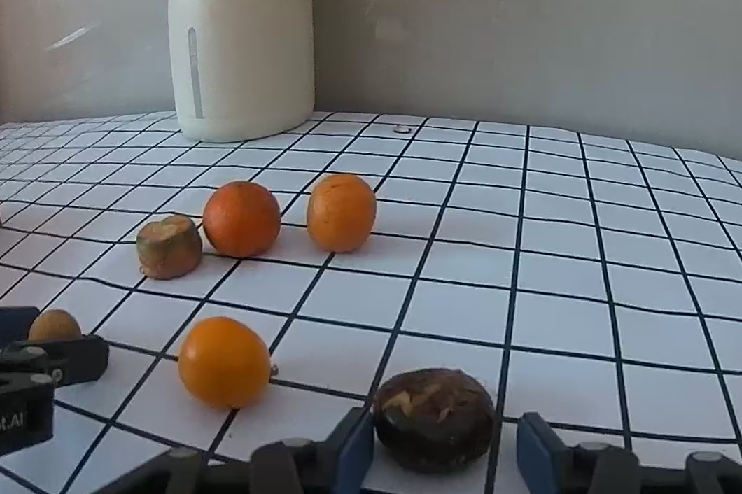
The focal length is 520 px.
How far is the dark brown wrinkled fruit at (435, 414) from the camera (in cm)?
15.2
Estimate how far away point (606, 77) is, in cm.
44.3
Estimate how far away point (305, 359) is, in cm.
20.3
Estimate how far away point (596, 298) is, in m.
0.246
